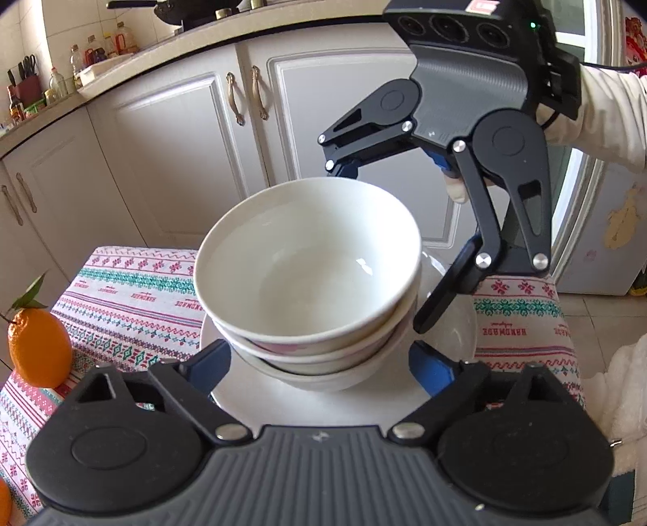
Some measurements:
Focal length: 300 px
The white plate at pixel 319,400 and the patterned cloth at pixel 133,298 are 240 mm apart.
The estimated distance from the spot at 237,153 to the spot at 322,258 is 681 mm.
The Euclidean distance from the spot at 212,119 to the spot at 313,228 measures 682 mm.
Of the white plate at pixel 319,400 and the patterned cloth at pixel 133,298, the lower depth value goes to the white plate.
